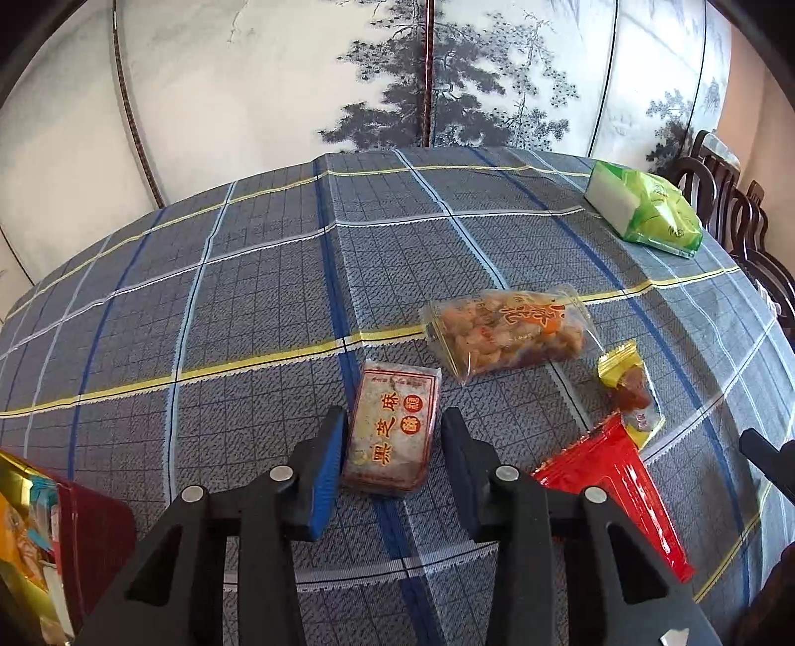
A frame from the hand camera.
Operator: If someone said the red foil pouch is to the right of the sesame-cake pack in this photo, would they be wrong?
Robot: no
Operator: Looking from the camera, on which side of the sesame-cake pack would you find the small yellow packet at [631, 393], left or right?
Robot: right
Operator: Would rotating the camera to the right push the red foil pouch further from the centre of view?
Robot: no
